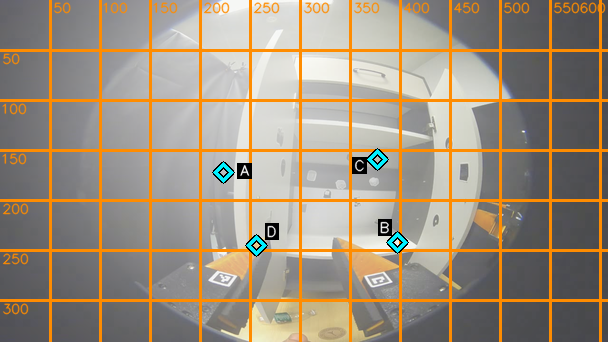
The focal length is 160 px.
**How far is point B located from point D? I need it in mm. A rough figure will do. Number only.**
540

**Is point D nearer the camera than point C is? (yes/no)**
yes

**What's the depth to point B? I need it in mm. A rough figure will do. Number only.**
425

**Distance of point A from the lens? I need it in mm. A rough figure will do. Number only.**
688

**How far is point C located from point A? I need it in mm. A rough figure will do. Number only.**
740

